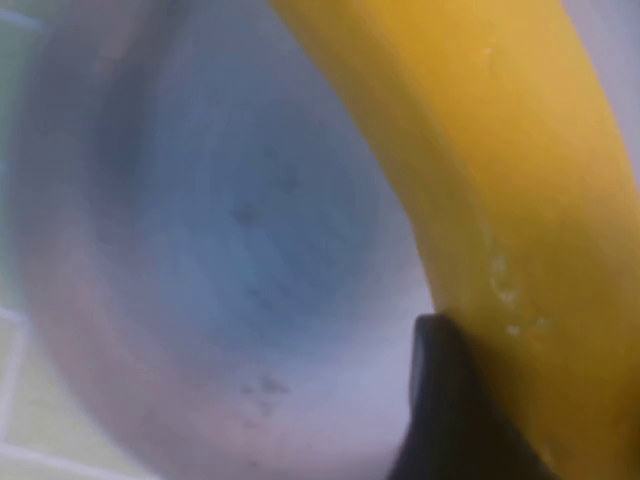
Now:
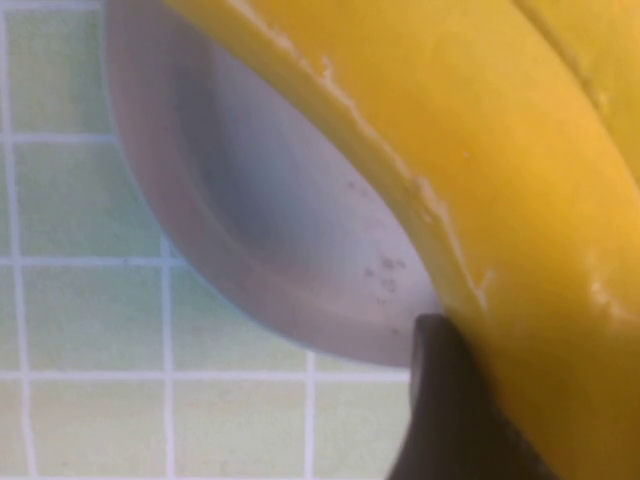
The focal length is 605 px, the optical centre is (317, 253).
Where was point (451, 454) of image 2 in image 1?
on the gripper
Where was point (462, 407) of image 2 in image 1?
on the gripper
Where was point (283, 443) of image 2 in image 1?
out of view
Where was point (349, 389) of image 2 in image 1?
out of view
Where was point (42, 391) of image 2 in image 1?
out of view
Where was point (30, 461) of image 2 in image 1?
out of view
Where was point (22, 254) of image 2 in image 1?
out of view
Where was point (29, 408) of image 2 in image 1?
out of view
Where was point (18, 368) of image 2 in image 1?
out of view
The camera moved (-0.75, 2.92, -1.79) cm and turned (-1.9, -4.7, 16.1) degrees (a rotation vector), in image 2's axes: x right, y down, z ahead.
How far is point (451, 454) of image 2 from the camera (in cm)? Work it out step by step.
Match in image 1: it moves with the camera, so can't triangulate
Estimated depth ~ 7.0 cm
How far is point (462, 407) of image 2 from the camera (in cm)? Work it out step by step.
Match in image 1: it moves with the camera, so can't triangulate
Estimated depth ~ 8.2 cm
